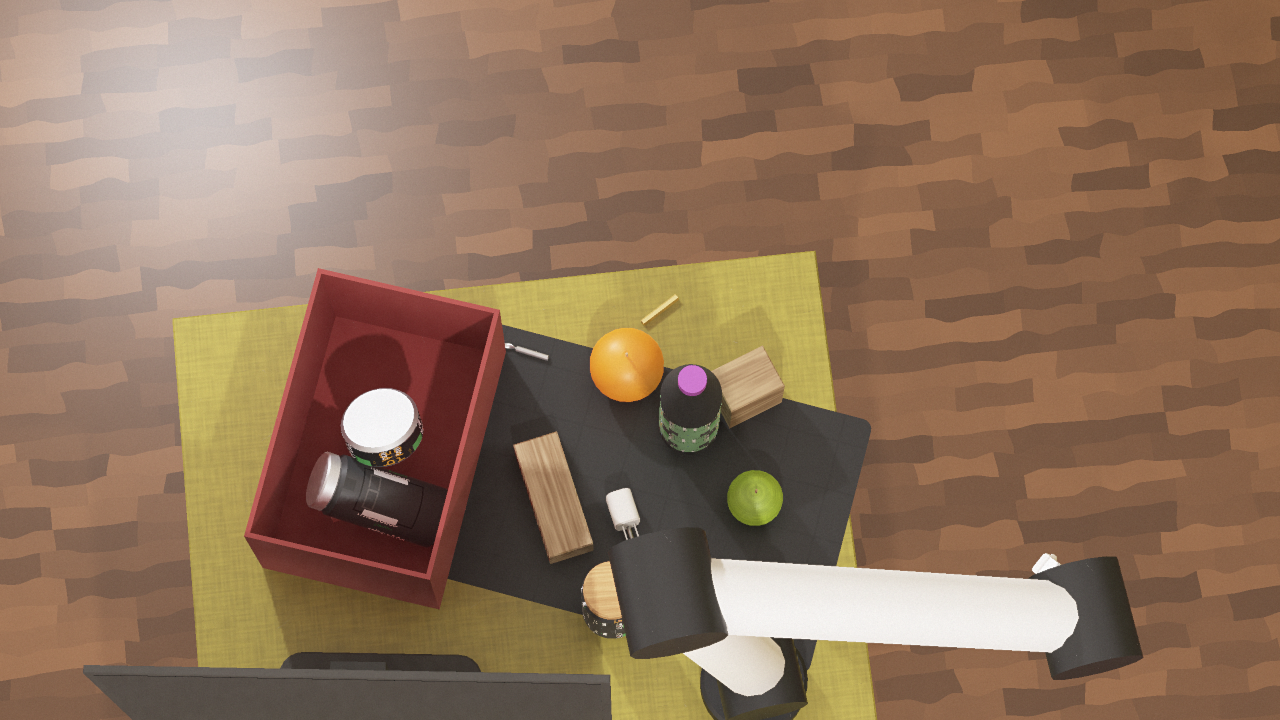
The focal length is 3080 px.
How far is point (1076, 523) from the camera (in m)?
4.15
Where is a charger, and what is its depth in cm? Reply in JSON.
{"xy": [623, 511], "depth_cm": 335.7}
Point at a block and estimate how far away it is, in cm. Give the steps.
Pixel: (748, 386)
Edges: (722, 398), (776, 371)
Size in pixels = sqrt((776 - 722)^2 + (398 - 371)^2) = 60 px
True size: about 6.6 cm
Depth = focal length * true size / size in pixels = 3080 * 6.6 / 60 = 338.8 cm
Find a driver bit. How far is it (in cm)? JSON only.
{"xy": [659, 310], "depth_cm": 344.8}
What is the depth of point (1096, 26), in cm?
433.6
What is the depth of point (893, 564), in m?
4.14
